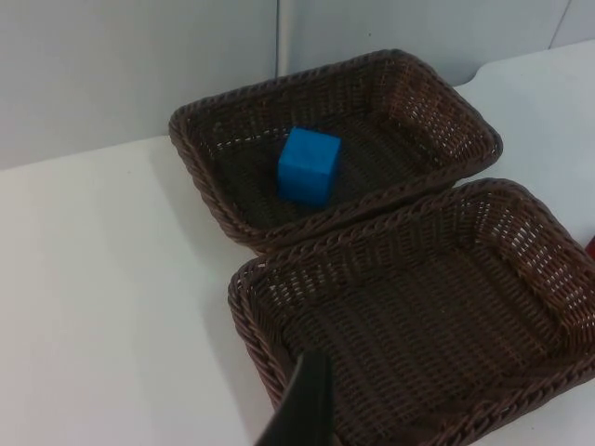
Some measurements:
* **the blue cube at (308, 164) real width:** 5.4 cm
